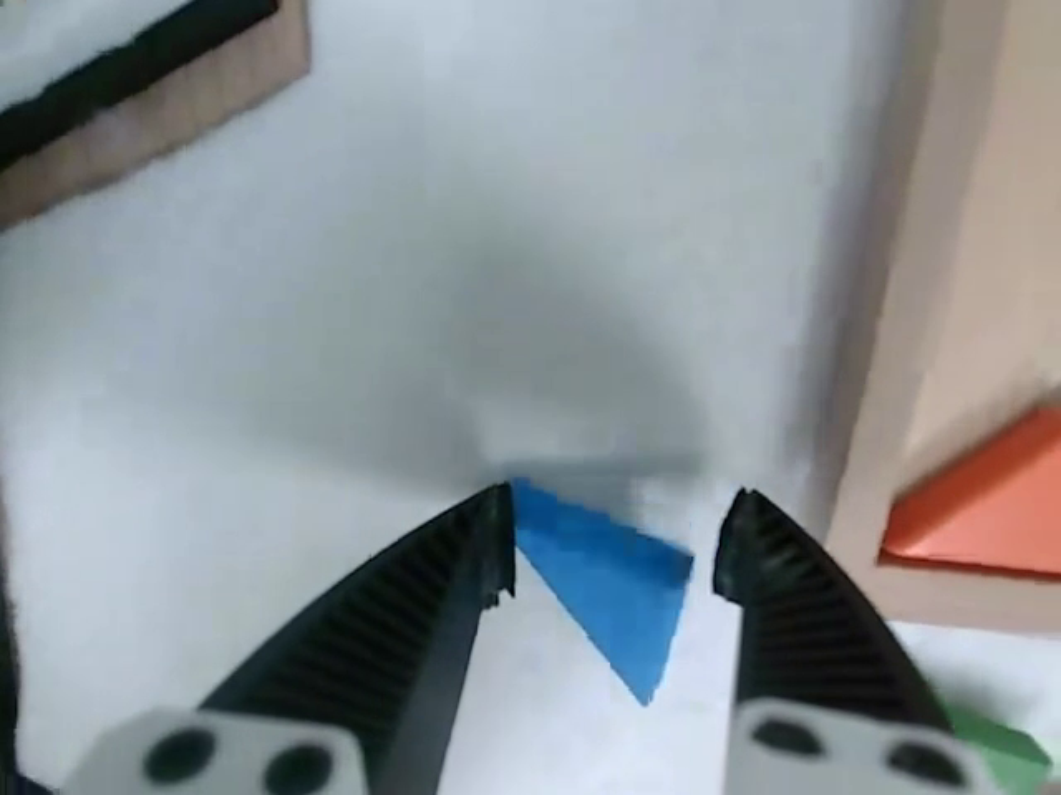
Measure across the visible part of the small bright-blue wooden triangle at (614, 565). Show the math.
Physical size ≈ 1.9 cm
Edge pixels: (562, 607), (653, 535)
Size in the image = √((653 − 562)² + (607 − 535)²) = 116 px
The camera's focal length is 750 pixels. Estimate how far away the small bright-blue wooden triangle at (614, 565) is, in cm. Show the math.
Depth = focal length × physical size / size in the image = 750 × 1.9 / 116 = 12.3 cm
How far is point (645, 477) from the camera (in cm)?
12.6
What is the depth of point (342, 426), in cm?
12.0
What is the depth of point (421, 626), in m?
0.095
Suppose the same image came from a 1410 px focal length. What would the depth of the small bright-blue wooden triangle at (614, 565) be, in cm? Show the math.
Depth = focal length × physical size / size in the image = 1410 × 1.9 / 116 = 23.1 cm
